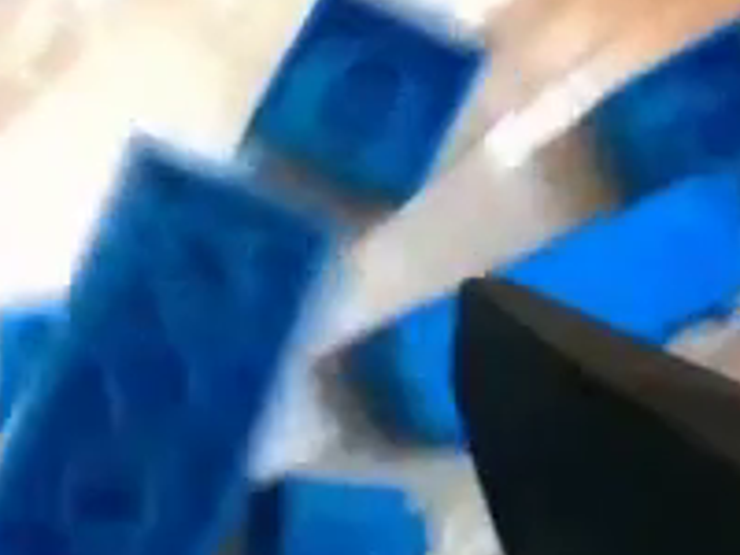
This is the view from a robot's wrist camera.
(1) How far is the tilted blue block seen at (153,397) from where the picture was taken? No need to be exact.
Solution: 188 mm
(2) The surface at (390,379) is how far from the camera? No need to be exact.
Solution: 209 mm
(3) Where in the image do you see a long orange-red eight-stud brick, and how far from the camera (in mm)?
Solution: I'd need a view that shows the long orange-red eight-stud brick, and this one doesn't.
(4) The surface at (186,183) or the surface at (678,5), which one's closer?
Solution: The surface at (186,183)
